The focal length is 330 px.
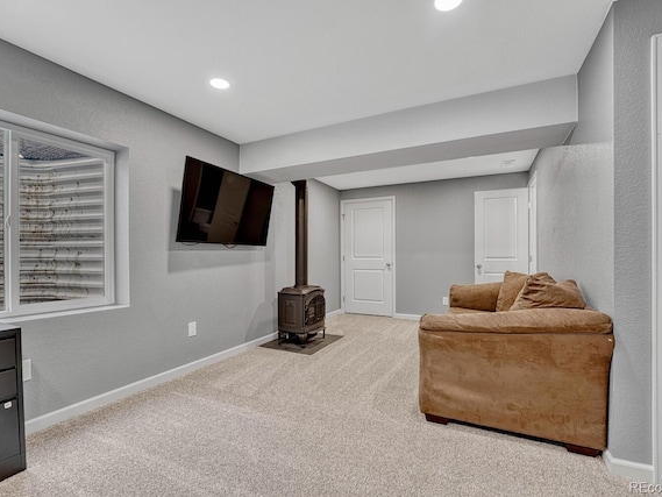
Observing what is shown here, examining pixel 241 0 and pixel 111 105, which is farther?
pixel 111 105

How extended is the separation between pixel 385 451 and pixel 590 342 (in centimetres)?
124

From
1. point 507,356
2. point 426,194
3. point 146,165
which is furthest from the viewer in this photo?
point 426,194

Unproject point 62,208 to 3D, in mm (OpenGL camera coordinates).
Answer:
(-1974, 291, -2409)

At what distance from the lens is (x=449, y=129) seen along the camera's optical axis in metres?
2.64

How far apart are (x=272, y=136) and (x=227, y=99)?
32.7 inches

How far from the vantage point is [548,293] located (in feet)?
6.68

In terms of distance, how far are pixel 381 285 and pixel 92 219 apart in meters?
4.31

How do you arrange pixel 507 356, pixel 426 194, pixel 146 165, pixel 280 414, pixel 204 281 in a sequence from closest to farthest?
pixel 507 356
pixel 280 414
pixel 146 165
pixel 204 281
pixel 426 194

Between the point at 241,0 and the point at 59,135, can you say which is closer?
the point at 241,0

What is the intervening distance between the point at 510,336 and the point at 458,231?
355 cm

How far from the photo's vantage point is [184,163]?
3.08 m

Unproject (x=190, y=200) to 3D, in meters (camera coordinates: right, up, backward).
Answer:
(-1.24, 0.42, -2.88)

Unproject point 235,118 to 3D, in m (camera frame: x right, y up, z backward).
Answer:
(-0.87, 1.19, -2.99)

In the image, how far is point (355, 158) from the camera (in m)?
3.11

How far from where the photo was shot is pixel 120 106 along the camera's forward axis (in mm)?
2553

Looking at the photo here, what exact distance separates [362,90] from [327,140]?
2.40 feet

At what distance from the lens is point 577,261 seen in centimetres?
225

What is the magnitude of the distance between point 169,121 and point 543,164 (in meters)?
3.83

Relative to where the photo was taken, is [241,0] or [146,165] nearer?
[241,0]

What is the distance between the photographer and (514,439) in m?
1.94

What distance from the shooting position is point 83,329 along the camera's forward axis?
91.3 inches

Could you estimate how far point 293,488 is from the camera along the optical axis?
61.2 inches
